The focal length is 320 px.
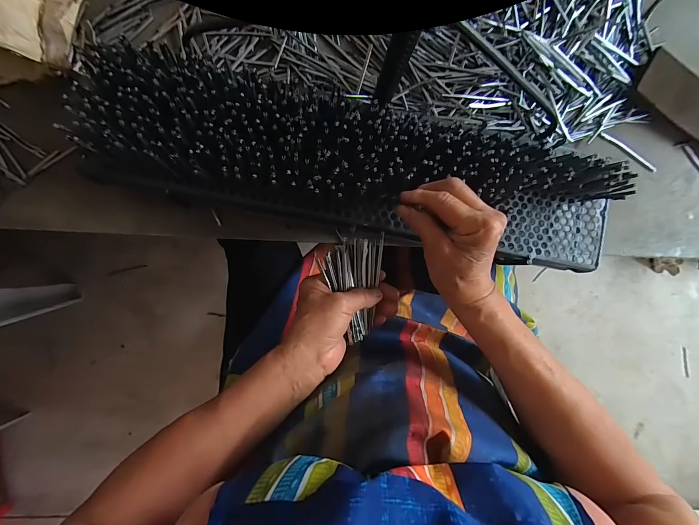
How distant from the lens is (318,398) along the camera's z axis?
307 mm

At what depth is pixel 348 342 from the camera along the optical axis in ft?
1.12

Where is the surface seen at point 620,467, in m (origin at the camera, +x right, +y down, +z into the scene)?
(0.214, 0.162, 0.254)

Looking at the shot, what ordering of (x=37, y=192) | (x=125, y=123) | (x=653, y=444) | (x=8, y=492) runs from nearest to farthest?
1. (x=125, y=123)
2. (x=37, y=192)
3. (x=8, y=492)
4. (x=653, y=444)

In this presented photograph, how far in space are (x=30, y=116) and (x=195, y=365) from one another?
2.300 ft

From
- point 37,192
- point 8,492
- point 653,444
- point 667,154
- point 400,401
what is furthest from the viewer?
point 653,444

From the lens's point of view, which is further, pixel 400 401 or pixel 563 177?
pixel 563 177

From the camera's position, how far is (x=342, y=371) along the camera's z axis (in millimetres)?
325

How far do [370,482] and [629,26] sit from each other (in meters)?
0.68

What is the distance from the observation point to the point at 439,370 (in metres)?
0.34

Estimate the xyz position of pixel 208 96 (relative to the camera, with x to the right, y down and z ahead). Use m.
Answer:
(-0.139, -0.163, 0.317)

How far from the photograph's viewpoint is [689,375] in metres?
1.07

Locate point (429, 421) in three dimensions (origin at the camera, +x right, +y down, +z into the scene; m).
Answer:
(0.062, 0.124, 0.251)

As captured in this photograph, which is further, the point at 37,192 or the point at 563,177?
the point at 37,192

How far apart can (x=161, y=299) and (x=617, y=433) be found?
3.192 ft

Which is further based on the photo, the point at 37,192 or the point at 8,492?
the point at 8,492

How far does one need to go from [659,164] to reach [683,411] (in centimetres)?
106.4

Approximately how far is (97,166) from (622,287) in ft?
4.55

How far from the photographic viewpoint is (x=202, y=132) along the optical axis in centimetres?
31.6

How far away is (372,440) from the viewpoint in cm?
24.5

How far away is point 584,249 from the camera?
0.40 m

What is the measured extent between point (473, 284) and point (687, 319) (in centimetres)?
129.5

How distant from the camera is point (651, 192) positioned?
1.624 feet
